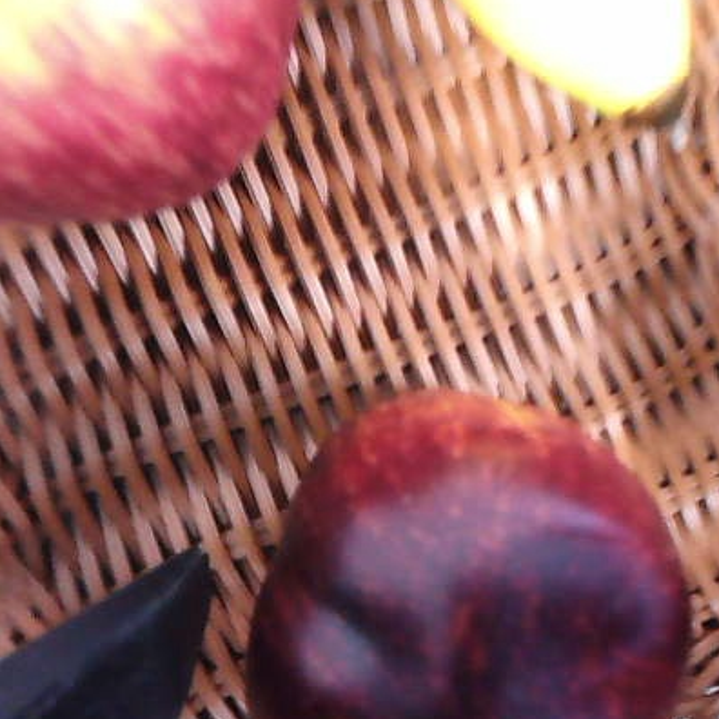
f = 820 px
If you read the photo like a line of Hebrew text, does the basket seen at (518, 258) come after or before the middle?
Before.
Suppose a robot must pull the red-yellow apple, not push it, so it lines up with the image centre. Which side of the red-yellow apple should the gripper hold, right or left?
Right.
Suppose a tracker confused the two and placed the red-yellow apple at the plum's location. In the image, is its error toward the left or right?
Right.
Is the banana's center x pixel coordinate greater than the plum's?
Yes.
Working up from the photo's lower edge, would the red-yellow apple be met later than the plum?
Yes.
